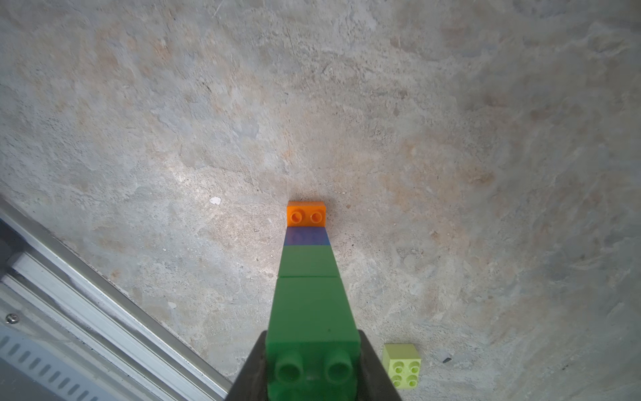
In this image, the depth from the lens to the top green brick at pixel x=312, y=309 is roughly 87 millimetres.
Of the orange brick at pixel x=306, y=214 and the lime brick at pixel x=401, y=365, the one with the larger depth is the lime brick.
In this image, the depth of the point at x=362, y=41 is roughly 173 millimetres.
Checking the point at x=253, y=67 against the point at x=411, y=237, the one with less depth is the point at x=253, y=67.
